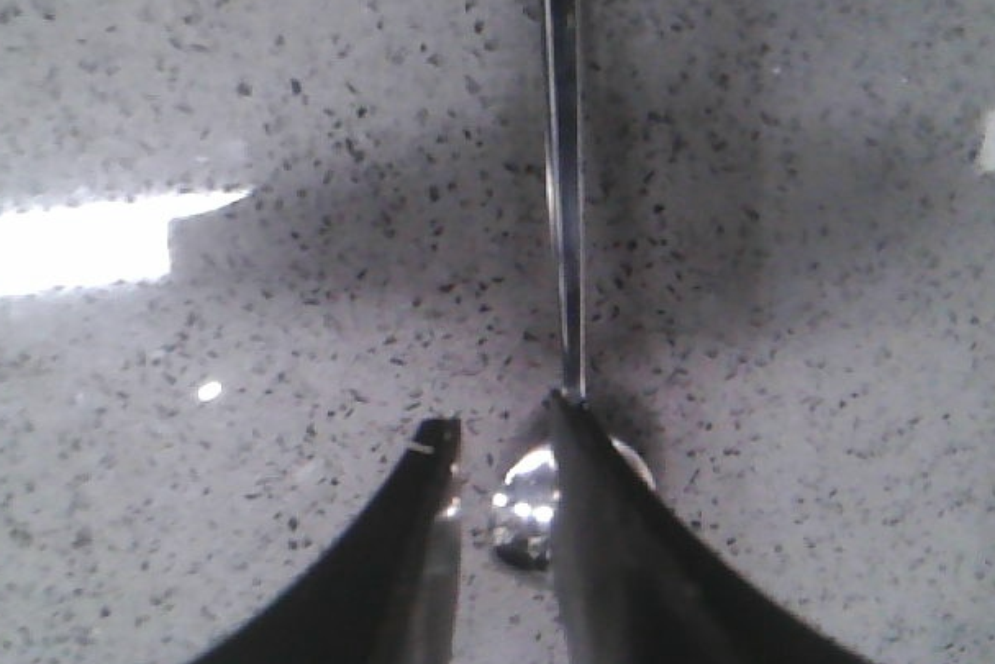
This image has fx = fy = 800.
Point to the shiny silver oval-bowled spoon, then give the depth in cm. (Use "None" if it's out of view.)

(561, 176), 15.8 centimeters

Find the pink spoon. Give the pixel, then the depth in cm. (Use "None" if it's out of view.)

None

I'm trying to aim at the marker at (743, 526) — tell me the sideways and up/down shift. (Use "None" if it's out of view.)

None

